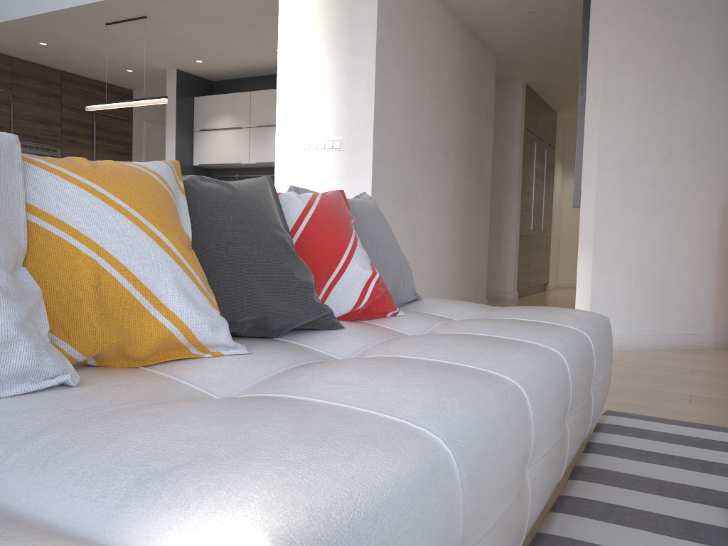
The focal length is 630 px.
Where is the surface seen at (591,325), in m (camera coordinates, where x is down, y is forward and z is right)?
(0.18, 2.09, 0.76)

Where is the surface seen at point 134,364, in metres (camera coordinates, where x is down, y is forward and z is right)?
(0.16, 1.13, -0.41)

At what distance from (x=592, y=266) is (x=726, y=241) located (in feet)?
3.48

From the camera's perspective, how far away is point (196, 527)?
56cm

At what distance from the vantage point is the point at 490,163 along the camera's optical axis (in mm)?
6158

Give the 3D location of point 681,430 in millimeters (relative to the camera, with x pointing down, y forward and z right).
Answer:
(570, 2281, 1149)

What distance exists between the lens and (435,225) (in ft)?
16.3

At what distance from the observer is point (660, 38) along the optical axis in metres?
3.99

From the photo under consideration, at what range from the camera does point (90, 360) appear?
108 cm

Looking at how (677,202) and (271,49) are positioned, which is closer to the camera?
(677,202)

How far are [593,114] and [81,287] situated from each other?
362cm

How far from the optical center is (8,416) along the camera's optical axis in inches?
31.5

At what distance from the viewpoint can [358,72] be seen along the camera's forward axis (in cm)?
399

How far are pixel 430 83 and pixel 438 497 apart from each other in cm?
432

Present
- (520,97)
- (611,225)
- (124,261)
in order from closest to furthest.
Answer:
(124,261)
(611,225)
(520,97)

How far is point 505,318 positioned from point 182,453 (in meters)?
1.54

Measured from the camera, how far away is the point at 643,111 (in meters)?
3.99

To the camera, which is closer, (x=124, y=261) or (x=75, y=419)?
(x=75, y=419)

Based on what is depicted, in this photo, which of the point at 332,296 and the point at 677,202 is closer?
the point at 332,296

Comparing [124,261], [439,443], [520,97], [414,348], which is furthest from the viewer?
[520,97]

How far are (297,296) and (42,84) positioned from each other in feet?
22.8

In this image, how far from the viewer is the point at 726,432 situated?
2273mm

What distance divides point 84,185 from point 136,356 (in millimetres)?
324
